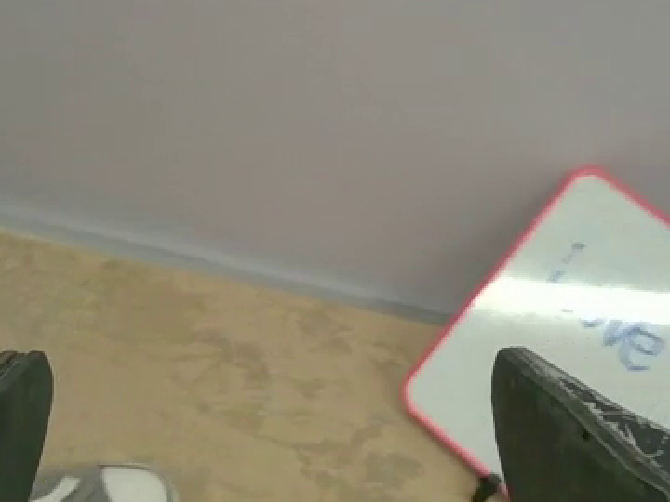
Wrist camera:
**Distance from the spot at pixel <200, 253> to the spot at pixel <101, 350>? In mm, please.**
162 millimetres

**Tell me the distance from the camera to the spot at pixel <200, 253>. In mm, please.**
845 millimetres

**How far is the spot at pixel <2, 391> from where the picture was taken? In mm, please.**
123 millimetres

